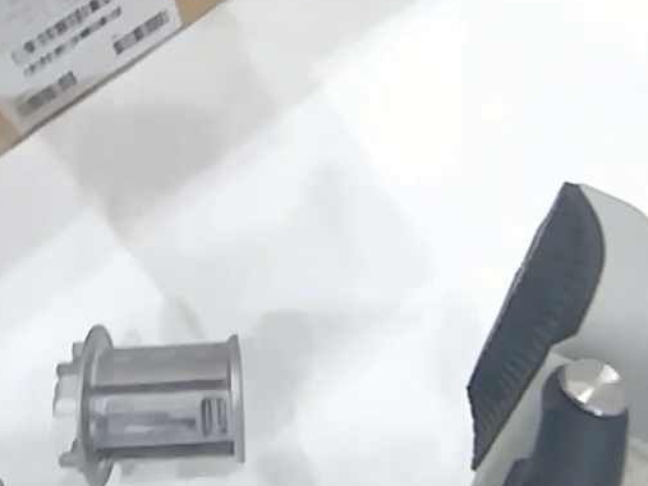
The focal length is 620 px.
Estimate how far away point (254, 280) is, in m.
0.264
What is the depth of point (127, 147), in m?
0.299
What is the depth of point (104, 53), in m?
0.298
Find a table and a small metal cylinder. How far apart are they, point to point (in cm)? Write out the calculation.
Table: at (610, 26), depth ≈ 29.2 cm
Small metal cylinder: at (152, 406), depth ≈ 19.7 cm
Offset in the image plane ≈ 24.7 cm
Depth offset = 29.2 − 19.7 = 9.5 cm
Total distance = √(offset in the image plane² + depth offset²) = √(24.7² + 9.5²) = 26.5 cm
